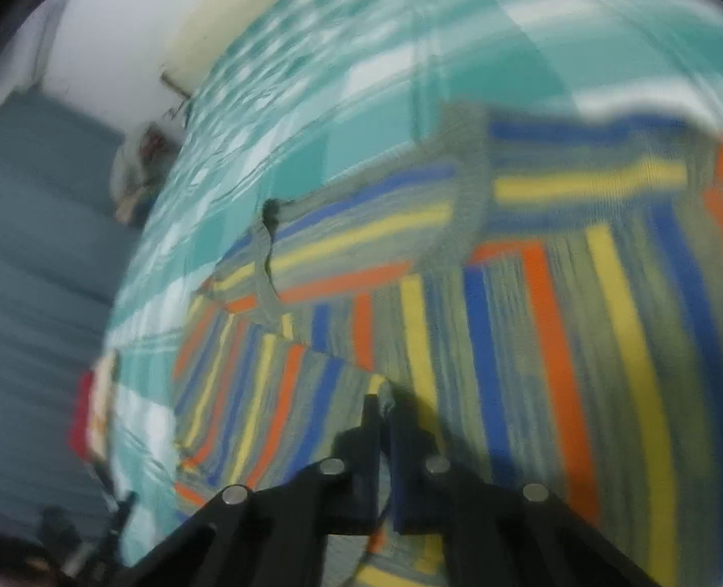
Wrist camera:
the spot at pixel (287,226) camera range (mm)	191
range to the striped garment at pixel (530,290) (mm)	85
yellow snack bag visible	No
